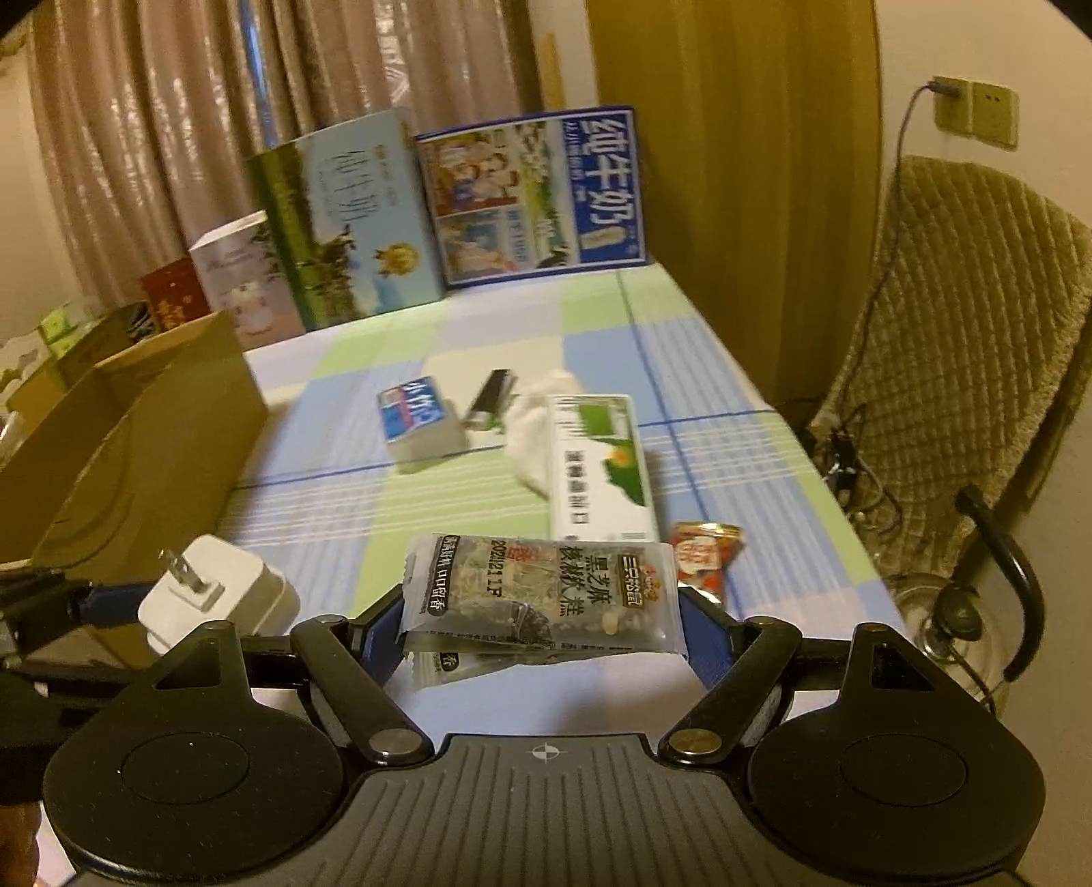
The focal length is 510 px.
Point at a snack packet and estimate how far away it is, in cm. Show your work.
Pixel: (476, 592)
Edges: (403, 592), (677, 597)
Apparent size = sqrt((677 - 403)^2 + (597 - 592)^2) = 274 px
Physical size: about 7.0 cm
Distance from the camera = focal length * physical size / apparent size = 510 * 7.0 / 274 = 13.0 cm
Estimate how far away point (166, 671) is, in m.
0.062
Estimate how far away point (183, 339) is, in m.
0.420
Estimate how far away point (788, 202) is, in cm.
69.2
